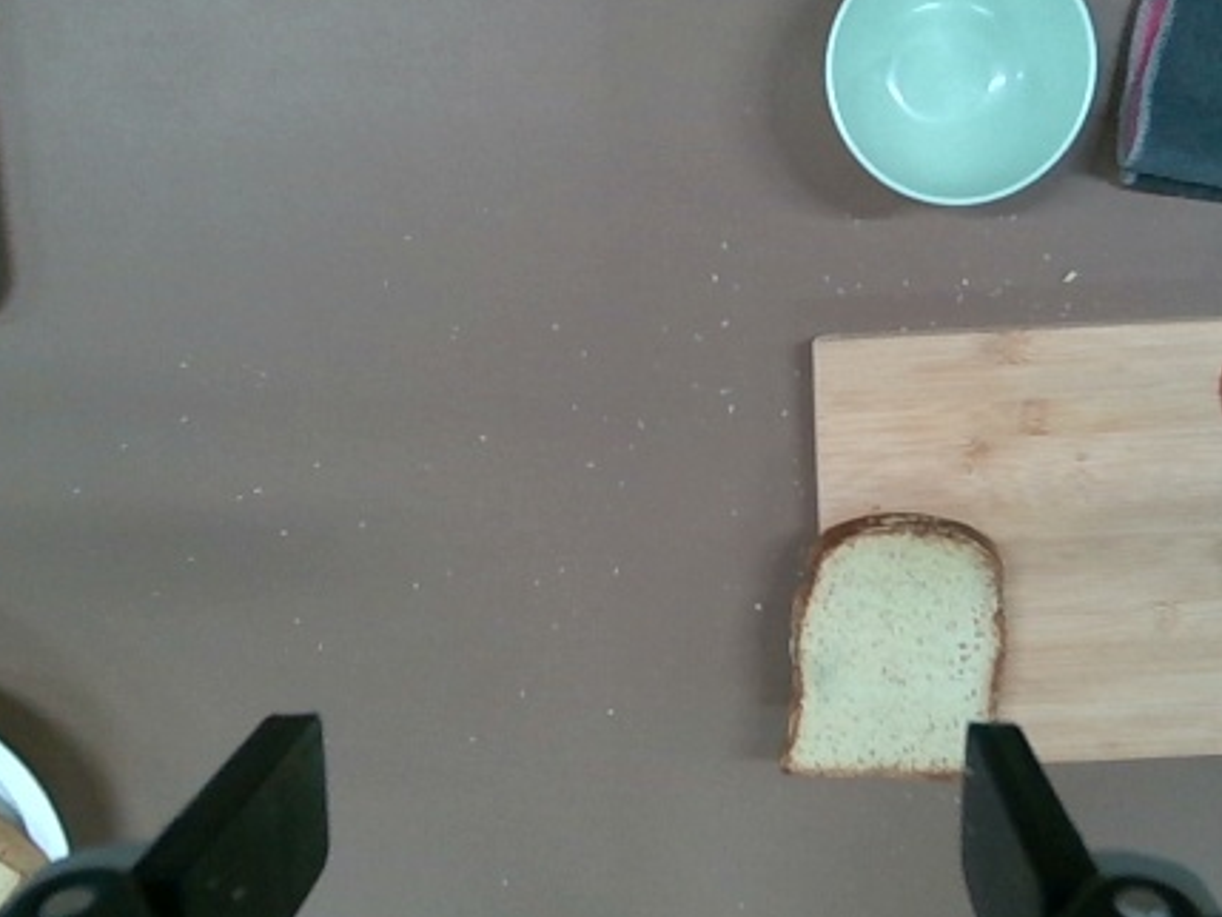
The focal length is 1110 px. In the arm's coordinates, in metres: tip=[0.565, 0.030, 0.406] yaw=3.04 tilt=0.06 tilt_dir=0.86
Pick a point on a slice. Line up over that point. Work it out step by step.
Slice: pixel (901, 622)
Where the gripper would land: (724, 336)
Offset right in the image: about 0.089 m
Offset up in the image: about -0.143 m
Image right, in the arm's axes = (cos(yaw), sin(yaw)) = (cos(3.04), sin(3.04)) = (-0.995, 0.101)
Image up, in the arm's axes = (-sin(yaw), cos(yaw)) = (-0.101, -0.995)
Move = offset right * image right + offset up * image up = 0.089 * (-0.995, 0.101) + (-0.143) * (-0.101, -0.995) = (-0.074, 0.151) m
Target = tip + move = (0.565, 0.030) + (-0.074, 0.151) = (0.491, 0.181) m
Distance to move = sqrt((-0.074)^2 + 0.151^2) = 0.168 m
Lined up before the move (within 0.02 m)? 0.168 >= 0.02, so no
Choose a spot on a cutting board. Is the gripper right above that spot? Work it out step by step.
Cutting board: pixel (1078, 442)
Where the gripper would land: (724, 336)
Offset right in the image: about 0.179 m
Offset up in the image: about -0.053 m
Image right, in the arm's axes = (cos(yaw), sin(yaw)) = (cos(3.04), sin(3.04)) = (-0.995, 0.101)
Image up, in the arm's axes = (-sin(yaw), cos(yaw)) = (-0.101, -0.995)
Move = offset right * image right + offset up * image up = 0.179 * (-0.995, 0.101) + (-0.053) * (-0.101, -0.995) = (-0.173, 0.071) m
Target = tip + move = (0.565, 0.030) + (-0.173, 0.071) = (0.392, 0.101) m
Distance to move = sqrt((-0.173)^2 + 0.071^2) = 0.187 m
Lined up (within 0.02 m)? 0.187 >= 0.02, so no
